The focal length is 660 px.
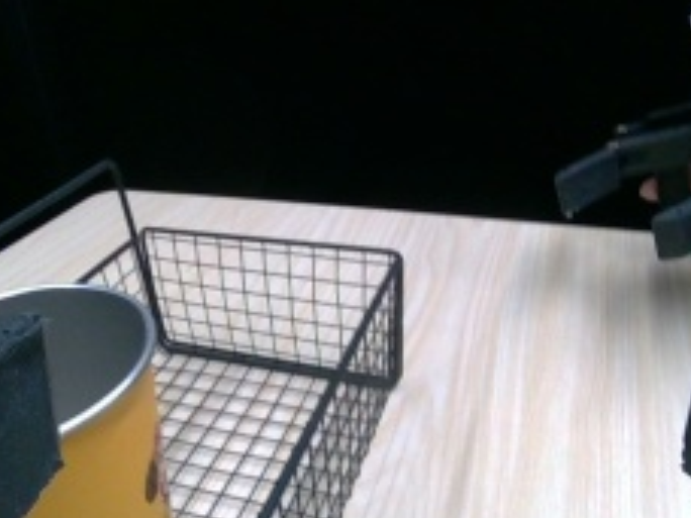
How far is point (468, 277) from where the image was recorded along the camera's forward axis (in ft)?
1.464

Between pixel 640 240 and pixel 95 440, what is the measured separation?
0.421 metres

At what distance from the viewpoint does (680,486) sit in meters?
0.279

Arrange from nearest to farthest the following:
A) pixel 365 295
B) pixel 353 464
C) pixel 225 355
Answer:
pixel 353 464 < pixel 225 355 < pixel 365 295

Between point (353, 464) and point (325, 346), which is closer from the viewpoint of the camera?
point (353, 464)

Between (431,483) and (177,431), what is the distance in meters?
0.127

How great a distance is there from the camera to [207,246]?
1.670 feet

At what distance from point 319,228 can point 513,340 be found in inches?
7.90

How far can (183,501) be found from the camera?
0.282 meters

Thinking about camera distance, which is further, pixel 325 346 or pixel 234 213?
pixel 234 213

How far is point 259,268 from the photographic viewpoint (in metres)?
0.473

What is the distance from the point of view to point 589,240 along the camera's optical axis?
48.6 centimetres

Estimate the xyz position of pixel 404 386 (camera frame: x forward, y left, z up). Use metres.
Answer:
(0.346, -0.031, -0.067)

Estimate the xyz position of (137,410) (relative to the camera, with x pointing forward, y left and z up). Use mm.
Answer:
(178, 58, -42)

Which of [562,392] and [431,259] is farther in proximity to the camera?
[431,259]

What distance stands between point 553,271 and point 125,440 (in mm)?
338

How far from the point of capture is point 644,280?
0.430 metres

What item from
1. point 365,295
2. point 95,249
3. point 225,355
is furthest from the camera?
point 95,249

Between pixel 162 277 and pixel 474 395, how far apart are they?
0.799 ft

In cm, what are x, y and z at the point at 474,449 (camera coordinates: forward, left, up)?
(30.4, -5.9, -8.9)

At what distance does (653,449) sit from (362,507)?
0.441 ft

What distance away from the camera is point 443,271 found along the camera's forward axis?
45.3 cm

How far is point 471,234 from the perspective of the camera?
0.501m
